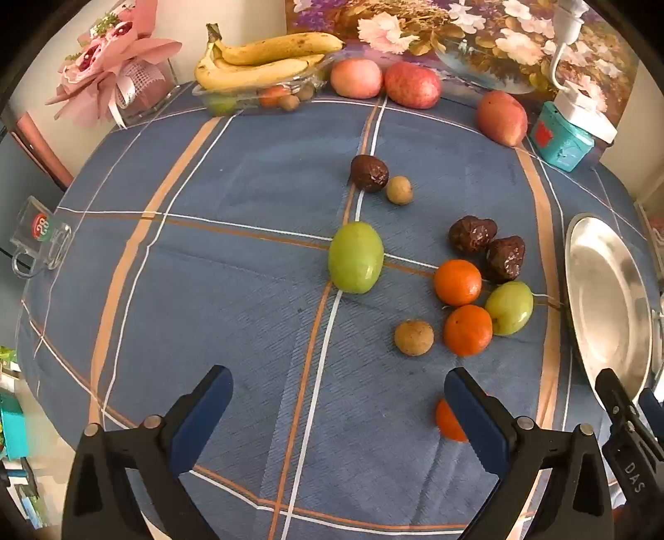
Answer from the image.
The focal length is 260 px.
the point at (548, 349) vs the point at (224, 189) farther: point at (224, 189)
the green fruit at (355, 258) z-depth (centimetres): 16.5
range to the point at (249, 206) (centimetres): 21.9
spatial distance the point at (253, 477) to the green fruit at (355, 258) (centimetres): 17.6
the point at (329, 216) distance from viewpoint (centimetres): 21.3
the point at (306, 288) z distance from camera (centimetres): 19.2
